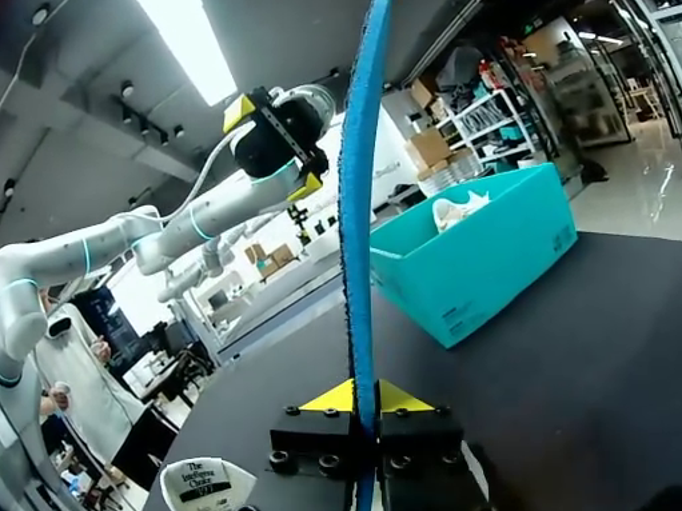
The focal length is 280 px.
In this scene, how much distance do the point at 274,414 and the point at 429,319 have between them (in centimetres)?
30.8

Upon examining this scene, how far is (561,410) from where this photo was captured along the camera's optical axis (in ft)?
0.493

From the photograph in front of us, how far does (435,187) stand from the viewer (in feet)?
8.285

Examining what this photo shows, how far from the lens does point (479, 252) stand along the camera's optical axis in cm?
31.6

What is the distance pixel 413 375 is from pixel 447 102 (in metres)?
3.960

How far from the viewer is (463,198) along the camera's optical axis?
23.99 inches

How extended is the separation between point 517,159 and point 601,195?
1239 millimetres

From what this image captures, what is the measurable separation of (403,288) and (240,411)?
422mm

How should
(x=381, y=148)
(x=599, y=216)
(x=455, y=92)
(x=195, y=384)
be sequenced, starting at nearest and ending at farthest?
(x=599, y=216)
(x=455, y=92)
(x=195, y=384)
(x=381, y=148)

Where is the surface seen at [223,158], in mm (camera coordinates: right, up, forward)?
(-2087, 1732, 4445)

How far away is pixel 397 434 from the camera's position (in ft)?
0.223

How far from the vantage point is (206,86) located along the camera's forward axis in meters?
1.768

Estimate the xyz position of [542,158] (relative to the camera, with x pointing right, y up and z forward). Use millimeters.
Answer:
(2130, 1117, 2330)

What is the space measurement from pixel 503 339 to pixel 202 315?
2179mm

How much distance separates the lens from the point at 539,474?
11.5cm

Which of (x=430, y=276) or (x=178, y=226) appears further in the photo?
(x=178, y=226)

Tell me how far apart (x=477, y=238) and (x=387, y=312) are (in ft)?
0.921

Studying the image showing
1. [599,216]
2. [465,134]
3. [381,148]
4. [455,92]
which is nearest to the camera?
[599,216]

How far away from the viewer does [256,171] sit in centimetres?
35.2

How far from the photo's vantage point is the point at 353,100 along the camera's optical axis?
0.067 meters

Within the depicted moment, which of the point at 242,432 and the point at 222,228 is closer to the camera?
the point at 242,432

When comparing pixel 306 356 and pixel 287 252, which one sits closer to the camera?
pixel 306 356

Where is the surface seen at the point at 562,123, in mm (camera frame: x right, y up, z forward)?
(2455, 1602, 2196)
